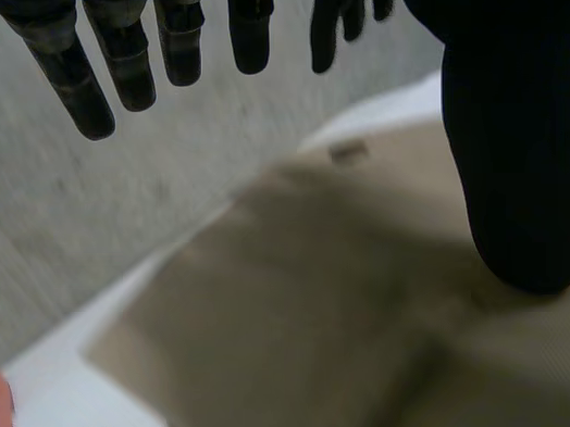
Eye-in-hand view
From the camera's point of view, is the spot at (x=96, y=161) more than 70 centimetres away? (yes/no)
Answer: no
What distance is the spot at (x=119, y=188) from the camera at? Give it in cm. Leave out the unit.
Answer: 59.5
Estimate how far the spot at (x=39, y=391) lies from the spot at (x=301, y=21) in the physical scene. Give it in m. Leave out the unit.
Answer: 0.722
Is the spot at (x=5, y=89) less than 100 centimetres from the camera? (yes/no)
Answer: yes
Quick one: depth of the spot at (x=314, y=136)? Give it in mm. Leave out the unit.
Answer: 791
